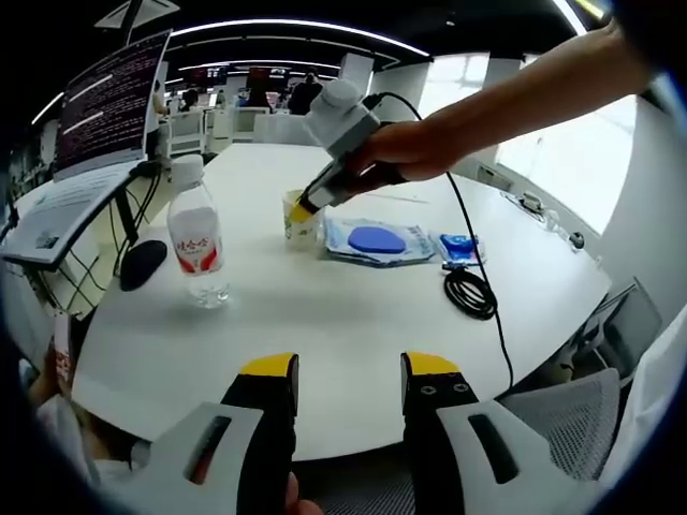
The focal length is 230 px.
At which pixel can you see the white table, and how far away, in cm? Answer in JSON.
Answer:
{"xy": [344, 322], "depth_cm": 26.7}

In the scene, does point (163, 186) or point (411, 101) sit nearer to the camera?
point (163, 186)

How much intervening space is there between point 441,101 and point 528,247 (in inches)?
155.14

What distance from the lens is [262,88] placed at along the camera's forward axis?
7.894 ft

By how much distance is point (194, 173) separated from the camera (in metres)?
0.15

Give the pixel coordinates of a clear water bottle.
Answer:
(196, 243)

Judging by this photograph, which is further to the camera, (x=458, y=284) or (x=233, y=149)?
(x=233, y=149)

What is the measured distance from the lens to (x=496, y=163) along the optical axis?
91.84 inches

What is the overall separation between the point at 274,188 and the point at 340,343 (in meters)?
0.44

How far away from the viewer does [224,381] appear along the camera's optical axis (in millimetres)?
173

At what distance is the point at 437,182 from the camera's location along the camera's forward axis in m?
0.95

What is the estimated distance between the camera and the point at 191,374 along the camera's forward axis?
164mm

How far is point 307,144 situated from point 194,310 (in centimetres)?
109.6

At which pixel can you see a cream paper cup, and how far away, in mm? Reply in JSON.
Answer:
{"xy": [297, 230], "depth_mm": 336}

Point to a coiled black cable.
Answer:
(470, 291)

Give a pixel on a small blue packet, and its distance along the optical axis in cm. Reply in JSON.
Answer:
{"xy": [459, 249], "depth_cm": 45.1}

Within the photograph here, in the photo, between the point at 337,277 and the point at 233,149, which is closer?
the point at 337,277

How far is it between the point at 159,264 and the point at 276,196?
1.031ft

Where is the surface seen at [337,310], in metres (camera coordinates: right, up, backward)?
(-0.015, -0.069, -0.280)

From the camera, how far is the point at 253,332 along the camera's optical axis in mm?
228

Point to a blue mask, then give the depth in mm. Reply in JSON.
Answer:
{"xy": [376, 239], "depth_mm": 411}

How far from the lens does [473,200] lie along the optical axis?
2.906ft

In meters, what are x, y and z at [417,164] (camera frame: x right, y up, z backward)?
(0.066, 0.090, -0.205)
